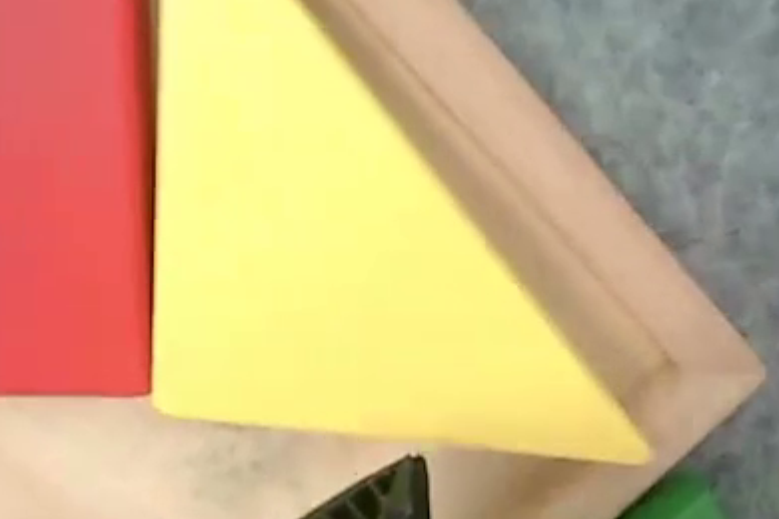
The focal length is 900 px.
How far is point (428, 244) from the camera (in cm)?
12.7
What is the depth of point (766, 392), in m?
0.153
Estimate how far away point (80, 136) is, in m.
0.116
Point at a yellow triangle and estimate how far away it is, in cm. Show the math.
Location: (332, 296)
Edge pixels: (154, 362), (418, 155)
Size in pixels = √((418 - 154)² + (362 - 155)²) = 335 px
Real size ≈ 4.7 cm
Depth = focal length × real size / size in pixels = 900 × 4.7 / 335 = 12.6 cm
